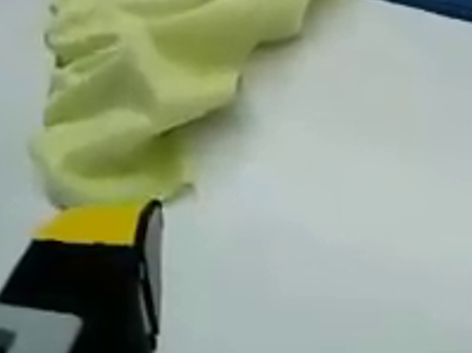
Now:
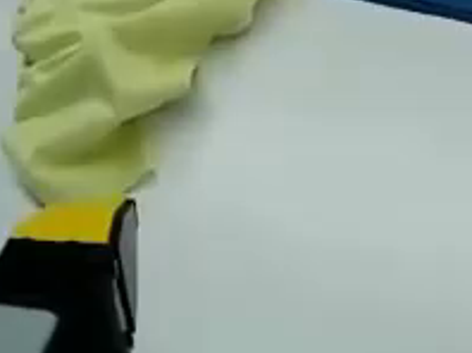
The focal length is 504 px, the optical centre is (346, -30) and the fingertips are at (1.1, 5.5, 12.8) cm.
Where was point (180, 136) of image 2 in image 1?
[221, 147]
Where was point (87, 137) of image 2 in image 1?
[121, 145]
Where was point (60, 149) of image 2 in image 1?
[92, 157]
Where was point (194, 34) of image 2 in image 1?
[238, 39]
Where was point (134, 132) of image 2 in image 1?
[173, 142]
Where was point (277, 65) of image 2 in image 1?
[326, 74]
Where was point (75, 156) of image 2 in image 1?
[108, 165]
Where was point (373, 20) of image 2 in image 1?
[429, 30]
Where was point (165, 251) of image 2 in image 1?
[200, 262]
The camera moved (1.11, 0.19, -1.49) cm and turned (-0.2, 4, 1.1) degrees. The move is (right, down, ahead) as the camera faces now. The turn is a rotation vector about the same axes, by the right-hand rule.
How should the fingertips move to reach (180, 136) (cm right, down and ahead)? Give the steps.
Same point in image 1: (221, 147)
Lens distortion: large, but it has little effect on this depth
With the camera's turn undone = (221, 147) rotated by (0.2, -4, -1.1) degrees = (187, 151)
Shift in y = 151 - 136 = 15 px
Pixels from centre = 151 - (-30) = 181 px
Depth = (focal length * move down - pixels from centre * move ahead) / shift = (504 * 0.19 - 181 * (-1.49)) / 15 = (95.76 - (-269.69)) / 15 = 365.45 / 15 = 24.4 cm
Right of the camera ≈ -8.7 cm
Down from the camera ≈ 8.7 cm
From the fingertips = (right, down, depth) - fingertips = (-8.7, 8.7, 24.4) - (1.1, 5.5, 12.8) = (-9.8, 3.2, 11.6) cm
Would the fingertips close on that exact spot? no
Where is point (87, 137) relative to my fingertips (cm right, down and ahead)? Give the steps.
Same point in image 1: (121, 145)
Lens distortion: too large to triangulate
Depth by eye ≈ 22.6 cm
Right of the camera ≈ -13.5 cm
Down from the camera ≈ 8.6 cm
From the fingertips = (right, down, depth) - fingertips = (-13.5, 8.6, 22.6) - (1.1, 5.5, 12.8) = (-14.6, 3.1, 9.8) cm
Would the fingertips close on that exact spot? no
